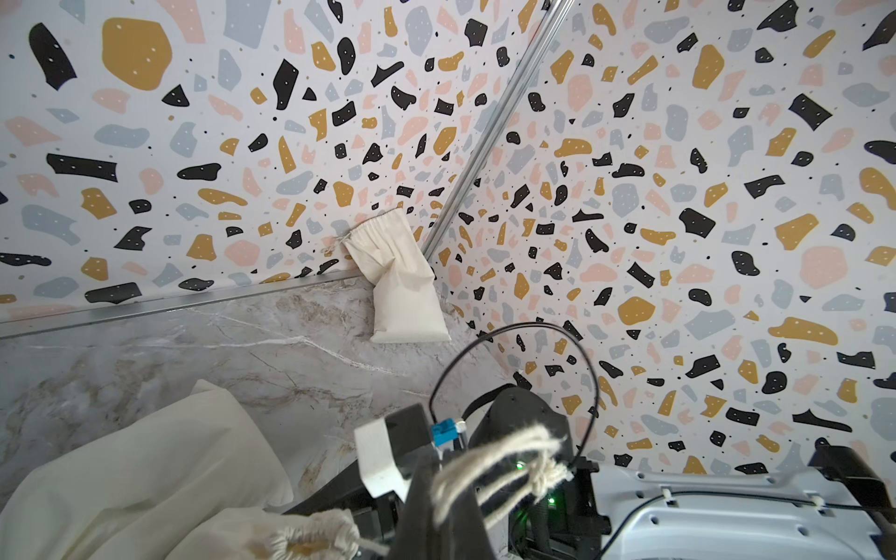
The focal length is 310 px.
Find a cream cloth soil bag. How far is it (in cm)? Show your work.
Location: (381, 243)
Endpoints: (376, 216), (412, 342)
Apparent size = √((412 − 376)² + (342 − 216)²) = 131 px
Actual size ≈ 27.6 cm
Distance = focal length × actual size / apparent size = 310 × 27.6 / 131 = 65.3 cm
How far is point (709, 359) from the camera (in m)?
0.61
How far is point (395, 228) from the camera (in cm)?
72.9
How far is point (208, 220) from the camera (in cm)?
48.0
